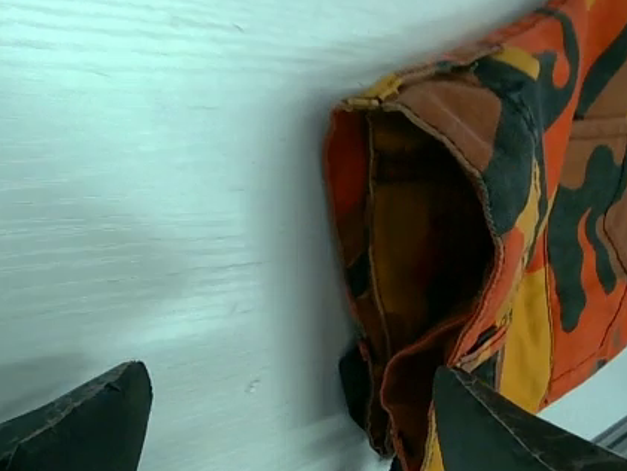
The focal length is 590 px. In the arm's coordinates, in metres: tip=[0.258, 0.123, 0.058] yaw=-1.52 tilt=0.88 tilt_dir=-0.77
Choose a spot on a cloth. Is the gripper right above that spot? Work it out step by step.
Cloth: pixel (545, 188)
Spot straight below the gripper: (199, 333)
Offset right in the picture ≈ 0.115 m
Offset up in the picture ≈ 0.038 m
Picture right, in the arm's axes = (cos(yaw), sin(yaw)) = (cos(-1.52), sin(-1.52)) = (0.051, -0.999)
Picture up, in the arm's axes = (-sin(yaw), cos(yaw)) = (0.999, 0.051)
Move = offset right × picture right + offset up × picture up = 0.115 × (0.051, -0.999) + 0.038 × (0.999, 0.051) = (0.044, -0.113) m
Target = tip + move = (0.258, 0.123) + (0.044, -0.113) = (0.302, 0.010) m
Length of the move = √(0.044² + (-0.113)²) = 0.121 m
Lined up (within 0.02 m)? 0.121 ≥ 0.02, so no
